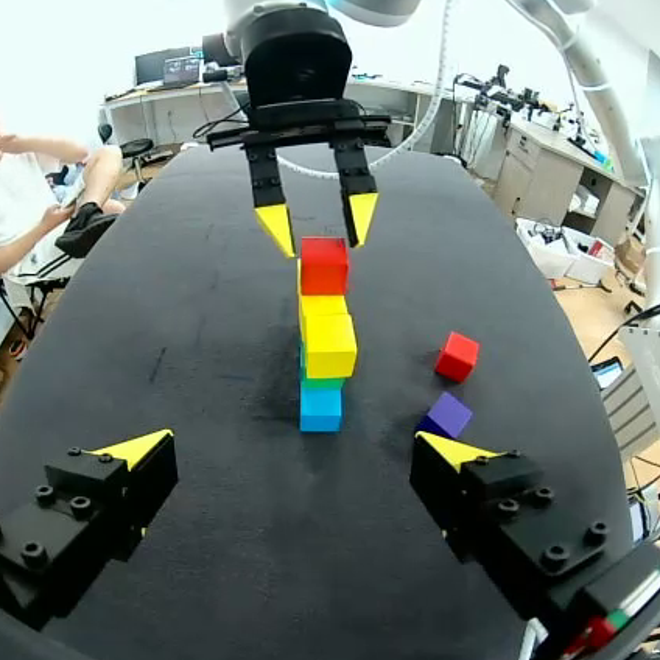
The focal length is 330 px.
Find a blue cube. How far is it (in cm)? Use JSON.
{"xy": [319, 402], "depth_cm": 23.4}
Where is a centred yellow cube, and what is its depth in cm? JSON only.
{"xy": [330, 340], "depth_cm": 20.1}
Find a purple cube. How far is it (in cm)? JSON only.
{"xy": [449, 417], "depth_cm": 22.4}
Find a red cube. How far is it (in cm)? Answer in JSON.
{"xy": [458, 357], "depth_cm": 26.3}
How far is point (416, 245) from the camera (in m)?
0.424
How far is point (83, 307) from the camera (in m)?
0.342
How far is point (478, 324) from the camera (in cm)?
32.7
